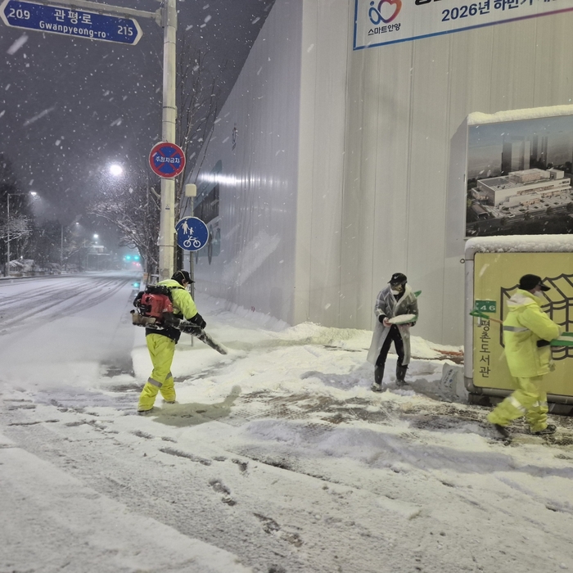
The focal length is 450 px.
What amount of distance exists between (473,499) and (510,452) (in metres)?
1.14

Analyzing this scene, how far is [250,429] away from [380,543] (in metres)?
2.23

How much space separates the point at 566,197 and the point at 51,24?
10.1 m

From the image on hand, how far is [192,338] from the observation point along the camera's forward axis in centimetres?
929

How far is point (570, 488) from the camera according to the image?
11.4ft

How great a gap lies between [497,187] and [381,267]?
2.95 metres

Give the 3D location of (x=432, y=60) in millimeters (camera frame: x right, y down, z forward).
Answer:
(3289, -5094, 10227)

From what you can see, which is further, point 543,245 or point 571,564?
point 543,245

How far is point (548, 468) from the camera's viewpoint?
381cm

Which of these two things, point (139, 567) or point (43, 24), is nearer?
point (139, 567)

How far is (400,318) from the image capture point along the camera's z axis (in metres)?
6.18

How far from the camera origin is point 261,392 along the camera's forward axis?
247 inches

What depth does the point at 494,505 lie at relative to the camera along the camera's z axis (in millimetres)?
3197

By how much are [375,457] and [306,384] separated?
8.61 feet

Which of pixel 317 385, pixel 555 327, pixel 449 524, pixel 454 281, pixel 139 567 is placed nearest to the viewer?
pixel 139 567

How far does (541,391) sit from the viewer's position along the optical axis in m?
4.50

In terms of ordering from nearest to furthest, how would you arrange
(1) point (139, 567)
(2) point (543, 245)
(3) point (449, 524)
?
(1) point (139, 567)
(3) point (449, 524)
(2) point (543, 245)

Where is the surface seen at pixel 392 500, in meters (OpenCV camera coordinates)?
(0.75, 1.52, 3.23)

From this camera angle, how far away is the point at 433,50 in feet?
33.6

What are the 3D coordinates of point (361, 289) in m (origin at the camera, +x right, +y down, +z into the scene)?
(1.78, 0.07, 10.79)

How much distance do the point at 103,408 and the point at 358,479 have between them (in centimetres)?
333

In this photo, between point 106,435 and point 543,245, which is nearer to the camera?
point 106,435

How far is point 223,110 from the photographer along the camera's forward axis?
21219 millimetres
